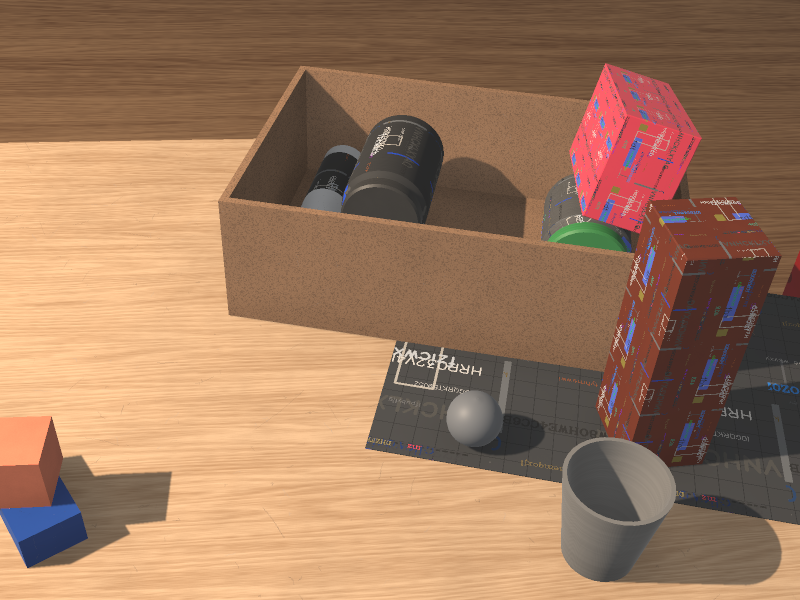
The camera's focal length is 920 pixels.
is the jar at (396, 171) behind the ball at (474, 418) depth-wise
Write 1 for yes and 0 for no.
1
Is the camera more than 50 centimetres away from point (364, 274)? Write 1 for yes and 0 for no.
1
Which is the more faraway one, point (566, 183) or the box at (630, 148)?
Looks like point (566, 183).
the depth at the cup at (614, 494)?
I'd say 63.8 centimetres.
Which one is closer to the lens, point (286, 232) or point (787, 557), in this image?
Point (787, 557).
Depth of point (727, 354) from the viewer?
Close to 62.8 centimetres.
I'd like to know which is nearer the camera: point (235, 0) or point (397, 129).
I'd say point (397, 129).
